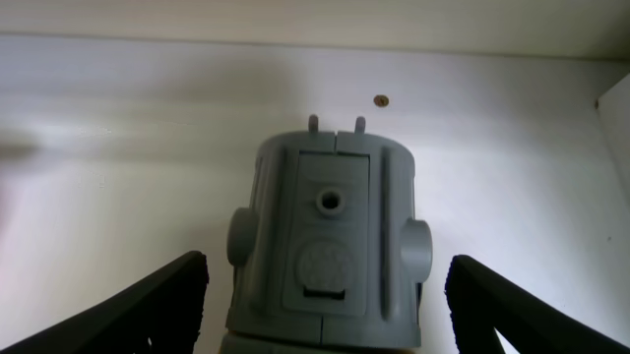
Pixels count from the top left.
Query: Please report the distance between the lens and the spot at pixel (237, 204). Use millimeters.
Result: 142 millimeters.
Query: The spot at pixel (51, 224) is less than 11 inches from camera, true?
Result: Yep.
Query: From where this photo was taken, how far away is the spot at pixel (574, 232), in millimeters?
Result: 131 millimeters.
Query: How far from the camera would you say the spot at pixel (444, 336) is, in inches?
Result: 4.6 inches.
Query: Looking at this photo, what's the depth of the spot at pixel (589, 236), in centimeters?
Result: 13.0 centimeters.
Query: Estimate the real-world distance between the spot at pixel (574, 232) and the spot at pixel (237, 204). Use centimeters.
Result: 14.3 centimeters.
